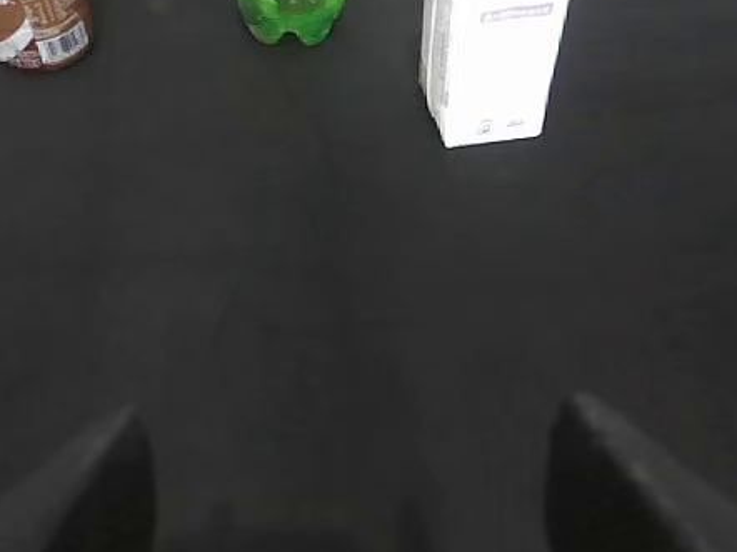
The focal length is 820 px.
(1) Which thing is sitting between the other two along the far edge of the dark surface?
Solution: The green bottle is between the brown container and the white one.
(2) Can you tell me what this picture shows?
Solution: A dark surface with a white box, the bottom of a green bottle and part of a brown container along the top edge, and blurry dark gripper fingers at the bottom corners.
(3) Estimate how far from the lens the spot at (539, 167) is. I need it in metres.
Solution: 0.363 metres
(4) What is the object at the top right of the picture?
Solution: Box
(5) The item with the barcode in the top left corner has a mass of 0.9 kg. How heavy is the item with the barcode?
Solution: 0.9 kg
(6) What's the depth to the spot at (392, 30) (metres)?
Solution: 0.423 metres
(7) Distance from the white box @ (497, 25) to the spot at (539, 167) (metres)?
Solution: 0.068 metres
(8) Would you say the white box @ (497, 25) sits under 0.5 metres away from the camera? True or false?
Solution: true
